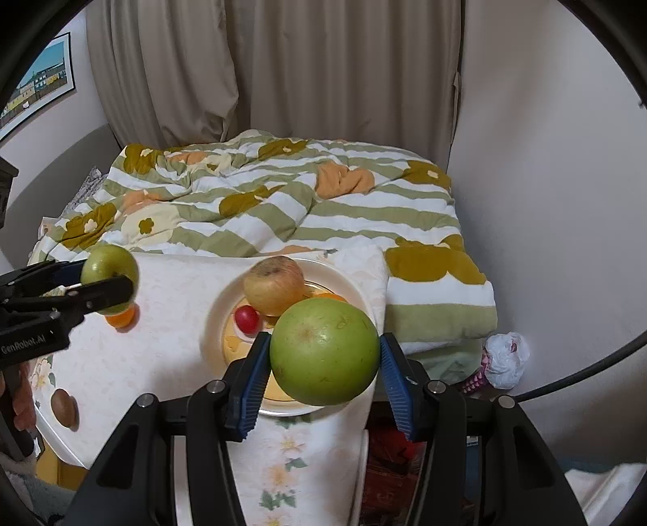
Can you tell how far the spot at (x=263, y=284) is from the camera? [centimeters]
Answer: 26.2 cm
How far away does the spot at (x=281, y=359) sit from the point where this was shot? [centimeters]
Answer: 9.7 cm
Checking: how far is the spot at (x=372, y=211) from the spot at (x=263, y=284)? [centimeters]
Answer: 56.7 cm
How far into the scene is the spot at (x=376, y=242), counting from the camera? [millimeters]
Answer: 580 mm
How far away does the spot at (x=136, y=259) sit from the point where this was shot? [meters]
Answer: 0.386 m
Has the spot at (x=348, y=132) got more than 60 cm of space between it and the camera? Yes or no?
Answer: Yes
